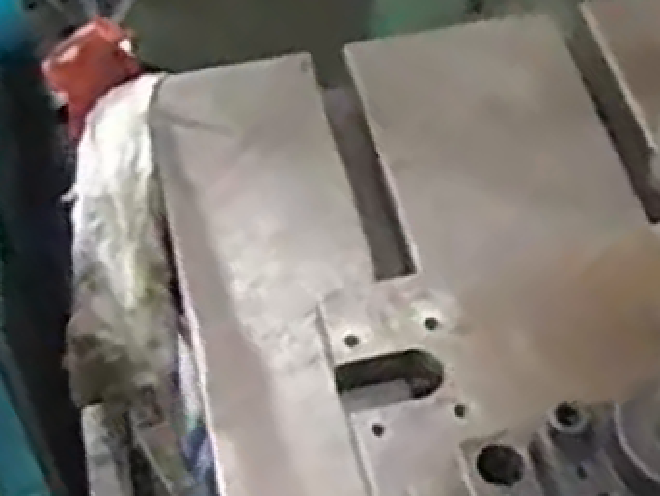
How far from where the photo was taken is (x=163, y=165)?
0.857 meters

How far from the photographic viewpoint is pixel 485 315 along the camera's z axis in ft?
2.341

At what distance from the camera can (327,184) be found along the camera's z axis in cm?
77.3

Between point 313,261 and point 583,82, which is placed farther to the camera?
point 583,82

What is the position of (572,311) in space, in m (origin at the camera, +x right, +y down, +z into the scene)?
(0.134, 0.035, 0.715)

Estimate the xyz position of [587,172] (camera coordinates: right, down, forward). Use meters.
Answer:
(0.173, -0.050, 0.873)

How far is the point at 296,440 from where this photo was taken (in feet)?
2.309

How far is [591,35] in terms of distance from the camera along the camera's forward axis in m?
0.857

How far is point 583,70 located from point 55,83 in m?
0.354

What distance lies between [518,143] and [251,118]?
6.93 inches

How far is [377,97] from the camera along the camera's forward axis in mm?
836

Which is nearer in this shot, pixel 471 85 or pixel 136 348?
pixel 471 85

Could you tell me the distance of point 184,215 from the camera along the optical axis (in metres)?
0.846

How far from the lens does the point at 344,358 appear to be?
0.704 m

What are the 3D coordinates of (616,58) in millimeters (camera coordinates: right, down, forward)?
(189, -125, 860)

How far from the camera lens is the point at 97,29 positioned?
0.854 meters

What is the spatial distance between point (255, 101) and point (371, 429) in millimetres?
273

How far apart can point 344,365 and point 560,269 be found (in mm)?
136

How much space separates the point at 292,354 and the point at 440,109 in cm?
20.0

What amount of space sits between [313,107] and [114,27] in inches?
5.87
